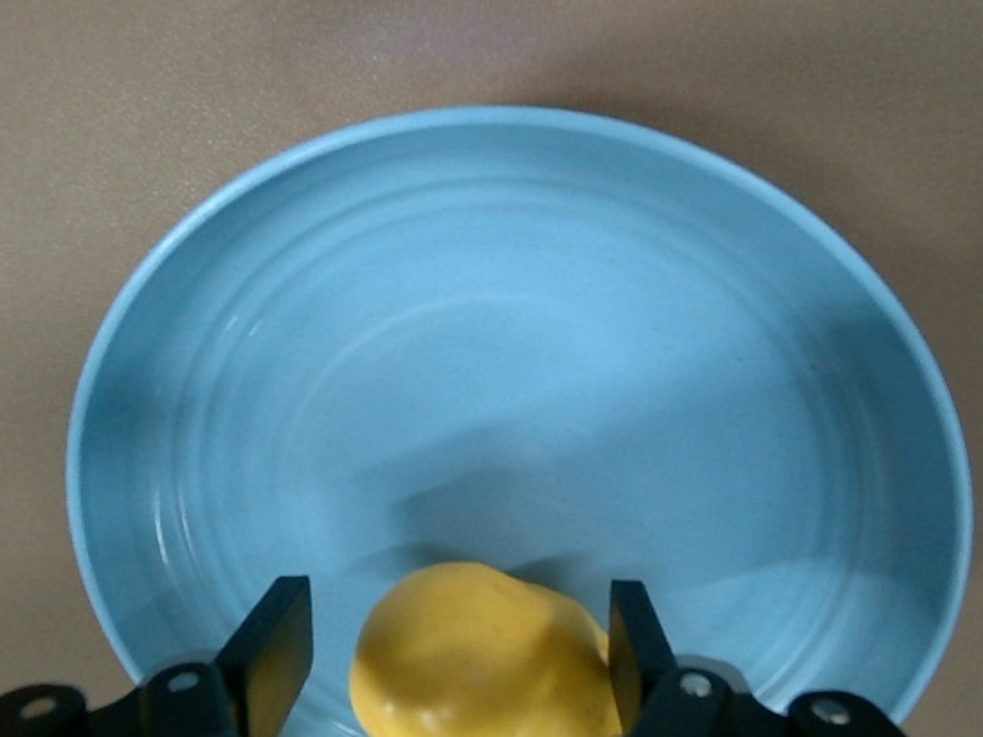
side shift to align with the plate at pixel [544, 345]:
1.9 cm right
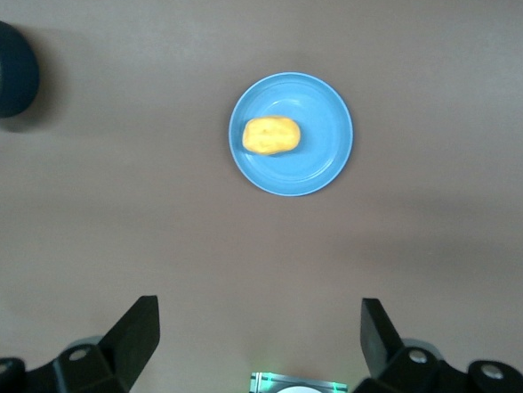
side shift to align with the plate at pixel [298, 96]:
3.5 cm right
